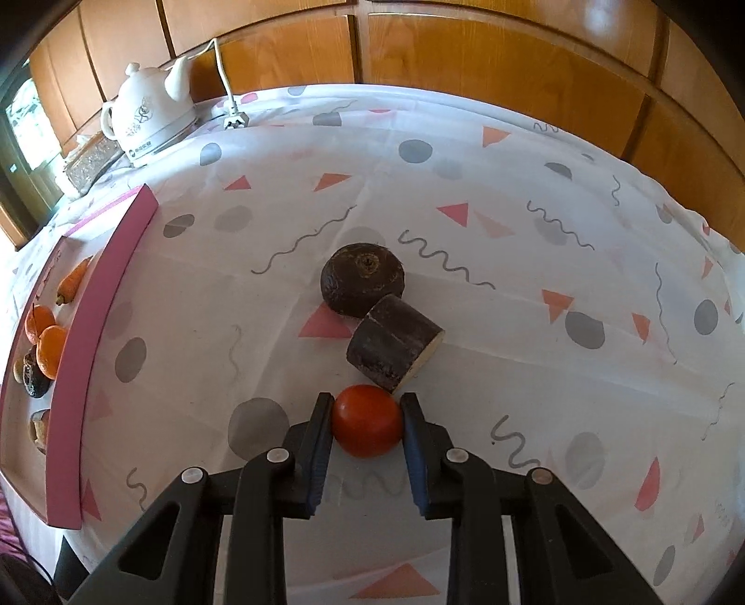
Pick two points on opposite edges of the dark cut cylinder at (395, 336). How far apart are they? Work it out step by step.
True size ≈ 3.3 cm
Edge pixels: (366, 376), (416, 310)
Size in pixels = √((416 − 366)² + (376 − 310)²) = 83 px
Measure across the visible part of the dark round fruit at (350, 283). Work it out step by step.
True size ≈ 4.3 cm
Edge pixels: (323, 298), (396, 258)
Size in pixels = √((396 − 323)² + (298 − 258)²) = 83 px
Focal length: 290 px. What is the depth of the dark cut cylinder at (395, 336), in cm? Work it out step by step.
Distance = focal length × true size / size in pixels = 290 × 3.3 / 83 = 11.5 cm
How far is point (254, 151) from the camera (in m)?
0.238
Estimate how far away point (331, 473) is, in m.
0.110
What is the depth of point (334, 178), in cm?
21.4
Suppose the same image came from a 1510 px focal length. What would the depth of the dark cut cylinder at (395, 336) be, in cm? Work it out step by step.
Distance = focal length × true size / size in pixels = 1510 × 3.3 / 83 = 60.0 cm
